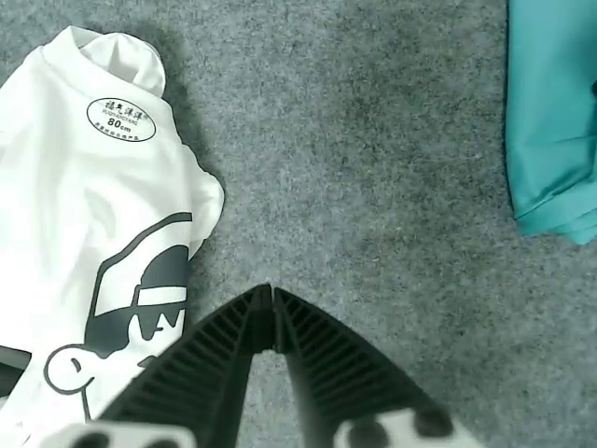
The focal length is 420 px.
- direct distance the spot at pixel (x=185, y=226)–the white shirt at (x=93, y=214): 0.046 m
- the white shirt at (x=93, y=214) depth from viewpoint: 0.189 m
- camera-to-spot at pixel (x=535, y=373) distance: 0.260 m
